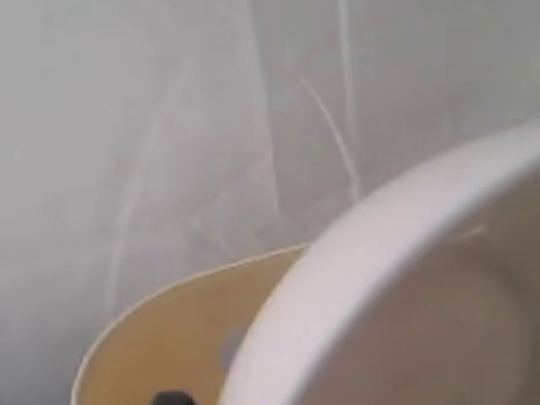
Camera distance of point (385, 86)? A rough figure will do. 39 centimeters
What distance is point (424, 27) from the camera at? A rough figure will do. 38 centimeters
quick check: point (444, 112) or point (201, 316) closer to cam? Point (201, 316)
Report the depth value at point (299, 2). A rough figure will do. 36 centimeters
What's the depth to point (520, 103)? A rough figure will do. 41 centimeters
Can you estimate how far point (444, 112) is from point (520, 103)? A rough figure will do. 4 centimeters
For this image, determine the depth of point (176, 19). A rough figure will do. 36 centimeters
